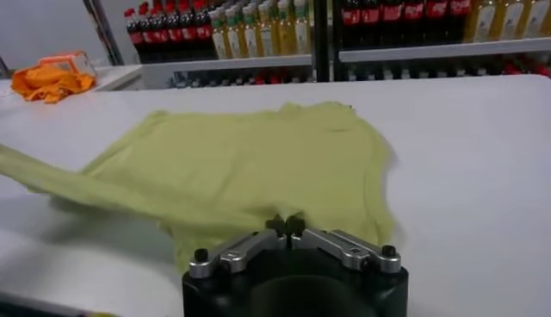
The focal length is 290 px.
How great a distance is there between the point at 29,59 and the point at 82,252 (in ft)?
9.131

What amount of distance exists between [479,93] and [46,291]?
73.8 centimetres

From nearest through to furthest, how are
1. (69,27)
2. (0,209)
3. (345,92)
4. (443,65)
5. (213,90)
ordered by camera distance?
(0,209)
(345,92)
(213,90)
(443,65)
(69,27)

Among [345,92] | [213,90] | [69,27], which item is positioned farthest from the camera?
[69,27]

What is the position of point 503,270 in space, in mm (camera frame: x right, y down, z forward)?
(211, 102, 265)

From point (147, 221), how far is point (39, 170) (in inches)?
5.39

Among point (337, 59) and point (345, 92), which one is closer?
point (345, 92)

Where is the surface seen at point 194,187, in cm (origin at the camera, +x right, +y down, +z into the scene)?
(-12.5, 3.7, 42.2)

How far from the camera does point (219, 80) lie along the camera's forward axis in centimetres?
148.7

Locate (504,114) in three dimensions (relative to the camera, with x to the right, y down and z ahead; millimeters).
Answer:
(383, -81, 480)

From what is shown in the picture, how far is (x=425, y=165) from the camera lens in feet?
1.315

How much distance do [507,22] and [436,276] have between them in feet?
3.461

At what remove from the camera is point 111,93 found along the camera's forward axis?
855 mm

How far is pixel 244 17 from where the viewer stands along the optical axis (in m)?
1.152

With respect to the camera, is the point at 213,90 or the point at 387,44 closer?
the point at 213,90

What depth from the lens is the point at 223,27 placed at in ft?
3.905

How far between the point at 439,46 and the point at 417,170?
816 mm

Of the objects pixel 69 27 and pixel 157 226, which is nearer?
pixel 157 226

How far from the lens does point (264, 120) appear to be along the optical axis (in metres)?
0.567

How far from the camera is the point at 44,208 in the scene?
43.3 cm

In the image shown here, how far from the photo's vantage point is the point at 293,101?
0.629 metres

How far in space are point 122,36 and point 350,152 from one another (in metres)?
2.099

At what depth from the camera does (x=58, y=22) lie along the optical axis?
6.634ft
